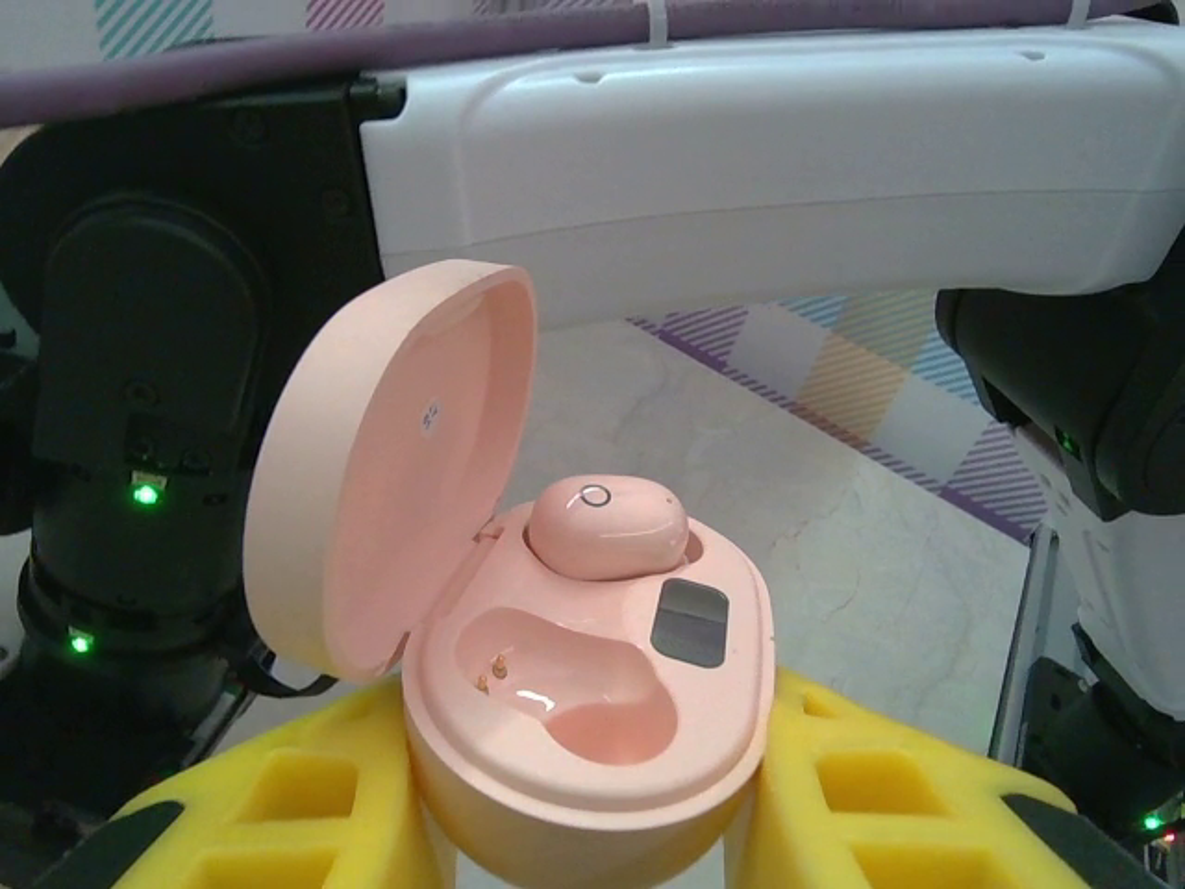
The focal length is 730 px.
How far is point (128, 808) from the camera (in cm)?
6.8
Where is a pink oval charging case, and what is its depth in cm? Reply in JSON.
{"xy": [586, 717], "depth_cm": 7.6}
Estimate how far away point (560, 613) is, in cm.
8.4
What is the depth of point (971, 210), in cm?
15.8
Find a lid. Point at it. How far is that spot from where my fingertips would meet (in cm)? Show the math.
Where the fingertips would meet: pixel (588, 722), depth ≈ 9.3 cm
Lid: pixel (393, 436), depth ≈ 6.9 cm
Forward = object depth - fingertip depth = 6.9 - 9.3 = -2.4 cm
Right of the fingertips ≈ -1.9 cm
Down from the fingertips ≈ -3.6 cm
Total distance = √(forward² + right² + down²) = √((-2.4)² + (-1.9)² + (-3.6)²) = 4.7 cm
